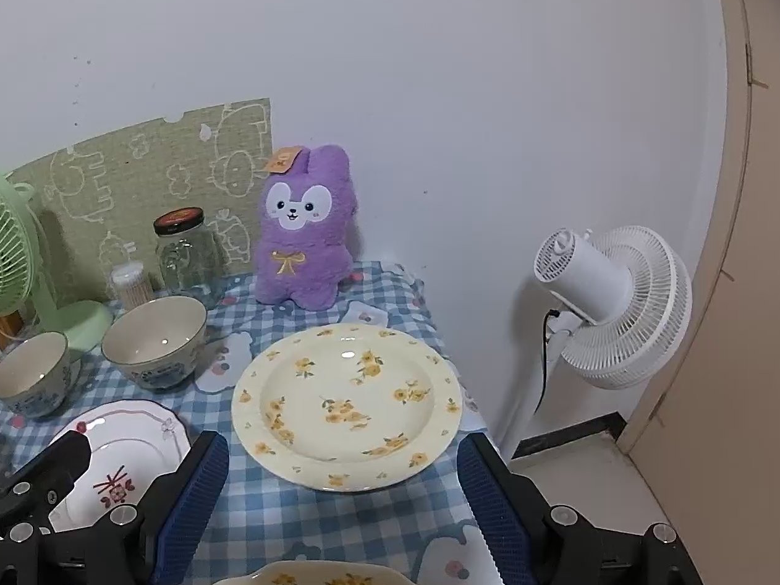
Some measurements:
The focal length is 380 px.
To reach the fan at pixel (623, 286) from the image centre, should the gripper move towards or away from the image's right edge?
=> Towards
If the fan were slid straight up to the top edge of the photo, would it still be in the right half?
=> Yes
